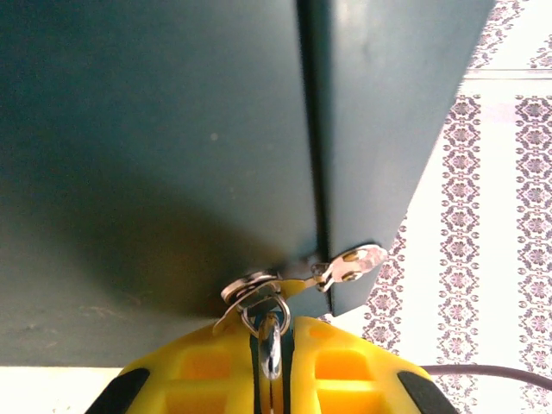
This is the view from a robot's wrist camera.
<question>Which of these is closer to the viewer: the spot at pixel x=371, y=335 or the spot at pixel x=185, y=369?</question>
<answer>The spot at pixel x=185, y=369 sits closer.</answer>
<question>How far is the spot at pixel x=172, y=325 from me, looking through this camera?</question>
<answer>Maybe 92mm.</answer>
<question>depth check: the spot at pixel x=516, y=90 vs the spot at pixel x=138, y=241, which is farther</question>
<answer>The spot at pixel x=516, y=90 is farther.</answer>
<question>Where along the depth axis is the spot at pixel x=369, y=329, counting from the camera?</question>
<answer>About 653mm.</answer>
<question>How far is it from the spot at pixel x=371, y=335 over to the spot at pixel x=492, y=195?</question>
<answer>roughly 365mm</answer>
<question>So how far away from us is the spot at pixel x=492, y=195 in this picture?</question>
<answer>Looks like 664mm.</answer>
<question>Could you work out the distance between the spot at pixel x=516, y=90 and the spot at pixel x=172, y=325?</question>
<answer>Just about 850mm.</answer>
